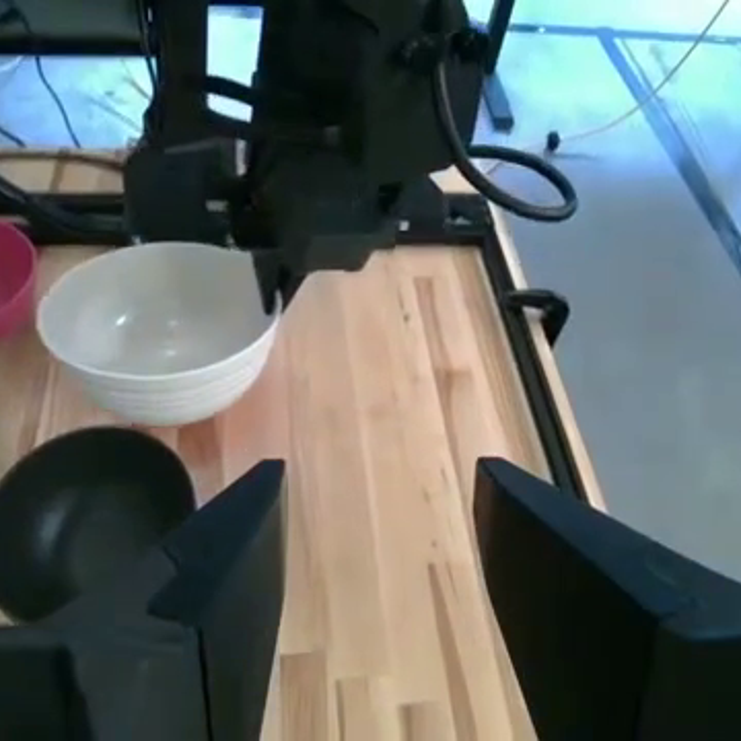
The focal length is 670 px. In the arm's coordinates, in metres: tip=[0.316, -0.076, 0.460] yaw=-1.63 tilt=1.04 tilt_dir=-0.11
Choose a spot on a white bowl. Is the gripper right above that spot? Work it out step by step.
White bowl: pixel (155, 322)
Where the gripper would land: below the image
Offset right in the image ≈ -0.105 m
Offset up in the image ≈ 0.262 m
Image right, in the arm's axes = (cos(yaw), sin(yaw)) = (cos(-1.63), sin(-1.63)) = (-0.059, -0.998)
Image up, in the arm's axes = (-sin(yaw), cos(yaw)) = (0.998, -0.059)
Move = offset right × image right + offset up × image up = -0.105 × (-0.059, -0.998) + 0.262 × (0.998, -0.059) = (0.268, 0.089) m
Goal = tip + move = (0.316, -0.076) + (0.268, 0.089) = (0.584, 0.013) m
Distance to move = √(0.268² + 0.089²) = 0.282 m
Lined up (within 0.02 m)? 0.282 ≥ 0.02, so no
